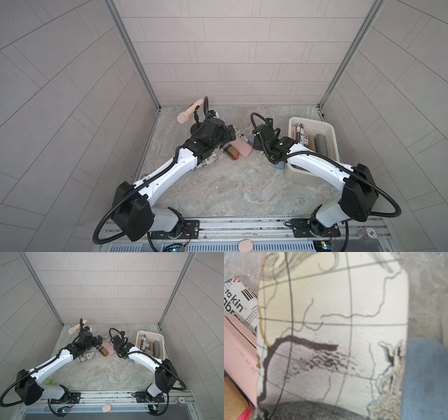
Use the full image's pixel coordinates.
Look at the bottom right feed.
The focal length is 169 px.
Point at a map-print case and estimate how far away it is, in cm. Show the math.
Position in the image: (331, 321)
Edges: (257, 340), (404, 349)
Apparent size = sqrt((404 - 257)^2 + (349 - 340)^2) = 147 px
True size: about 5.8 cm
Distance = focal length * true size / apparent size = 169 * 5.8 / 147 = 6.7 cm
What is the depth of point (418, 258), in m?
0.304
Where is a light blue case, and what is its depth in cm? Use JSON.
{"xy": [426, 386], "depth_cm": 20.8}
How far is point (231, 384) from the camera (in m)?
0.245
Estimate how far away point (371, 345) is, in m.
0.061
